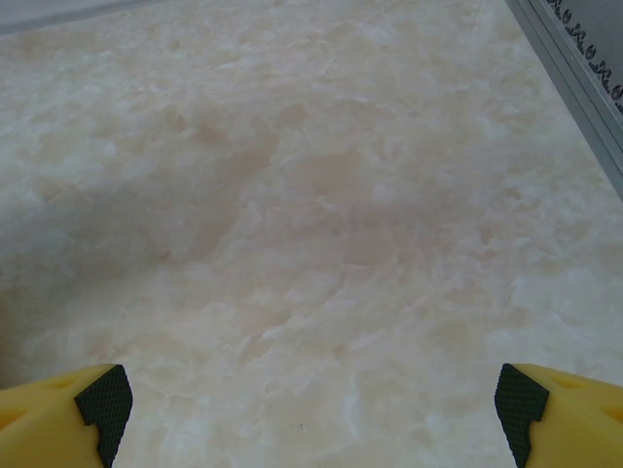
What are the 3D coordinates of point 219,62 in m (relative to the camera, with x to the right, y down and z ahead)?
(-0.101, -0.192, 0.417)

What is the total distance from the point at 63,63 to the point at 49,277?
0.879 feet

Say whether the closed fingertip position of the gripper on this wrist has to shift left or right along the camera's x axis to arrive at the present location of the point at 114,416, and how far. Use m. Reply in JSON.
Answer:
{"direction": "left", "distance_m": 0.046}

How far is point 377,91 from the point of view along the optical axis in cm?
38.1

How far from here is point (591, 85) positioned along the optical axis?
0.37 meters

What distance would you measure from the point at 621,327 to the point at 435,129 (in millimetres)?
214

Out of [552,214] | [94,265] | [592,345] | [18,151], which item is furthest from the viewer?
[18,151]

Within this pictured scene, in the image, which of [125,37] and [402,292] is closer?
[402,292]

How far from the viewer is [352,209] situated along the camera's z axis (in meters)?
0.33

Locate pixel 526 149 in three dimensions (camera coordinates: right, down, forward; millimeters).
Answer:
(191, -79, 338)

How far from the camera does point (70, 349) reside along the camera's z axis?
303 millimetres

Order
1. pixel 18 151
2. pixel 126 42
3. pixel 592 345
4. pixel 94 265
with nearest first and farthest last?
pixel 592 345 < pixel 94 265 < pixel 18 151 < pixel 126 42

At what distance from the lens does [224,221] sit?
0.34 meters

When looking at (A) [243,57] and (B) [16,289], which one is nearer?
(B) [16,289]

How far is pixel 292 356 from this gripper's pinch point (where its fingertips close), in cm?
20.0

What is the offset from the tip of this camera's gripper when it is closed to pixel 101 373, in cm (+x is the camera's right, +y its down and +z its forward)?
(-4.7, -0.5, -1.0)

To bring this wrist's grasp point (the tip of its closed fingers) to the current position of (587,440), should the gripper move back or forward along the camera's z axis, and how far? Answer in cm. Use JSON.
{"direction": "back", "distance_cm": 2.9}

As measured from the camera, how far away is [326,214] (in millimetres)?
330

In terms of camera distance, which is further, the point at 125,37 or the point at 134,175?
the point at 125,37

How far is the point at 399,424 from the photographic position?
0.26 m

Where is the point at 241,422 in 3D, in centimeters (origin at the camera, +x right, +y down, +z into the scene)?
(-5.0, 13.1, 27.0)

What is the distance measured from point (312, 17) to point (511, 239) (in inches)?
12.77

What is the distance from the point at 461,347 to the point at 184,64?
0.40 meters

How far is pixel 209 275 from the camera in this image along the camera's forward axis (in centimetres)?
31.7

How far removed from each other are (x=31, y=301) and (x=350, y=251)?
27.5 cm

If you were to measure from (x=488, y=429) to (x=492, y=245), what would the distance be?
135 mm

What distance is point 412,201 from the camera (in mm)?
328
